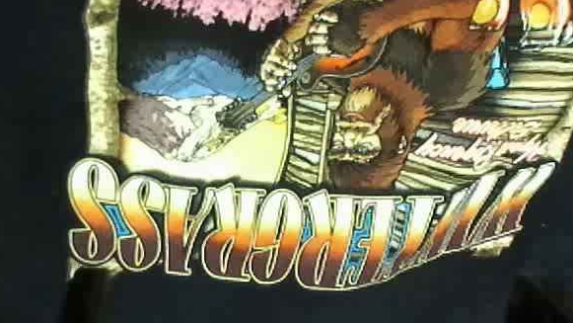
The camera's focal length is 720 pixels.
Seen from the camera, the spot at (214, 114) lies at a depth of 31 cm.
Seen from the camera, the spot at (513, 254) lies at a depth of 42 cm.
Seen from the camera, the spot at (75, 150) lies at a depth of 29 cm.
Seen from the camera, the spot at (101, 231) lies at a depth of 31 cm.
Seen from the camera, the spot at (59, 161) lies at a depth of 29 cm.
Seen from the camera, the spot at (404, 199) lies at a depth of 36 cm.
